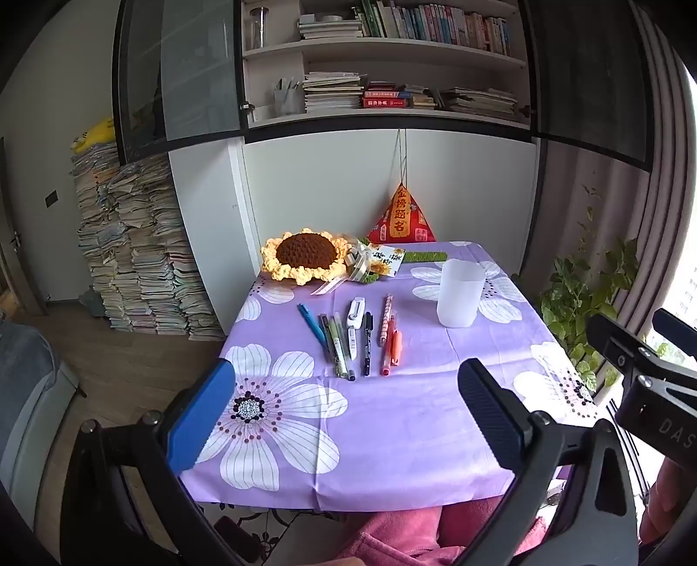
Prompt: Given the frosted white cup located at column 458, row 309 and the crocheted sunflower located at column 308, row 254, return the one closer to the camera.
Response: frosted white cup

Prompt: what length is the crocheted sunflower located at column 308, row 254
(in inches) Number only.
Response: 7.4

